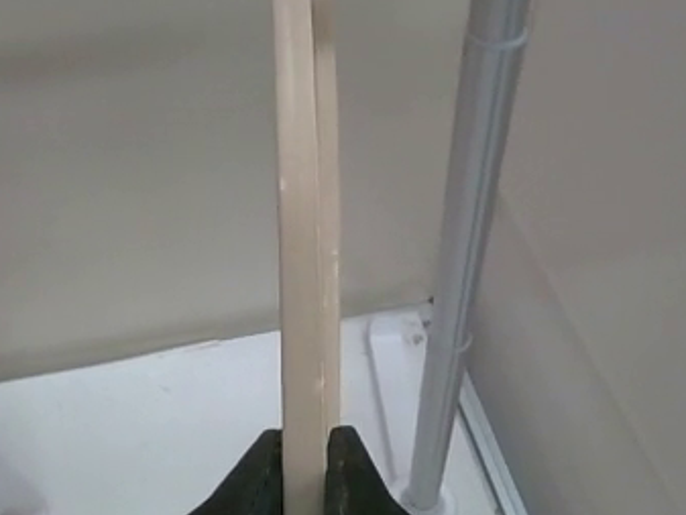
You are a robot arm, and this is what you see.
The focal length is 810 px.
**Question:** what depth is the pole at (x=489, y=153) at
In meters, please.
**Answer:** 0.320 meters

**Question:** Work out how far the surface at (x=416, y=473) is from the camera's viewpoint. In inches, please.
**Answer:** 22.0 inches

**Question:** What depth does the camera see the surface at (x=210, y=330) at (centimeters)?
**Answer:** 73.9 centimeters

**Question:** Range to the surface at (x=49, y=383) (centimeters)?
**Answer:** 68.9 centimeters

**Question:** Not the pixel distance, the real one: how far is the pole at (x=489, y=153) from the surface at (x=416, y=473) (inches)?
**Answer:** 12.1 inches

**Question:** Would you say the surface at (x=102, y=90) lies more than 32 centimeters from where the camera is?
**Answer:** yes

